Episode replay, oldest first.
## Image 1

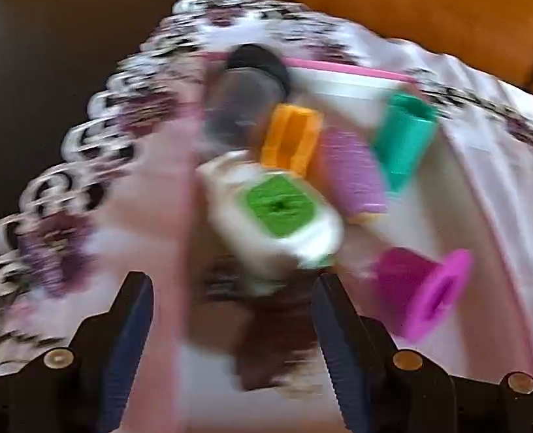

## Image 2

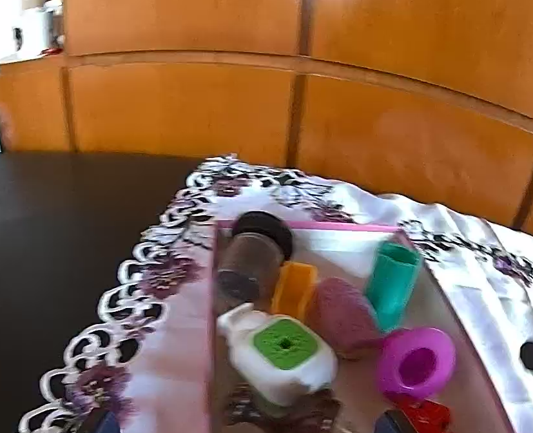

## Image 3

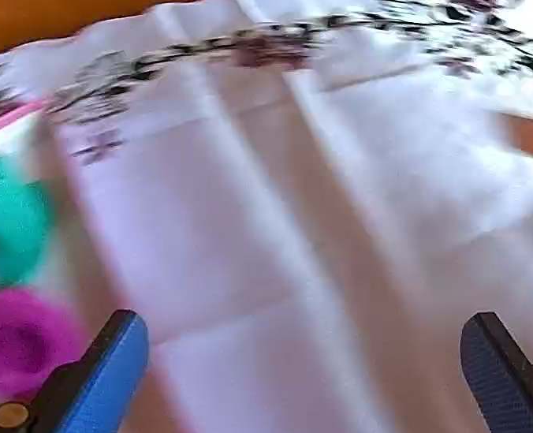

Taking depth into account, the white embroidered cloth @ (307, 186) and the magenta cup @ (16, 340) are 6.7 in apart.
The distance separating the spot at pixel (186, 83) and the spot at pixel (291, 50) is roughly 3.3 in.
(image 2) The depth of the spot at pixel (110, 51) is 21.9 in.
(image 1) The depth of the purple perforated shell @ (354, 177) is 9.5 in.
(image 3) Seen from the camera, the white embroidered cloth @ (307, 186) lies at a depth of 10.5 in.
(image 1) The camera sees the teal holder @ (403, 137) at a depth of 10.0 in.
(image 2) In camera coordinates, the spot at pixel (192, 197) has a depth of 18.3 in.
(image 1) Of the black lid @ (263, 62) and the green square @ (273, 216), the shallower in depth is the green square.
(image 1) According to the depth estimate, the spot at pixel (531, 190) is 12.5 in from the camera.
